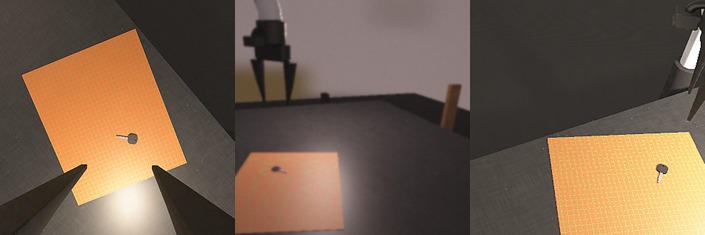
From the point at <156, 0> to the key located at <129, 138> it is 1.39 meters.
Of the key located at <129, 138> and the point at <156, 0>, the more distant from the viewpoint is the point at <156, 0>.
Along the camera's viewing axis, the point at <197, 159> is 0.37 meters out.
The distance from the point at <11, 13> to the point at <98, 86> is 0.28 meters.
Measured point to point, the point at <156, 163> and the point at <2, 49> are 0.50 meters apart.
The camera is separated from the point at <148, 131> by 0.38 meters.
The point at <148, 131> lies at a distance from the point at <197, 159> of about 0.15 meters.
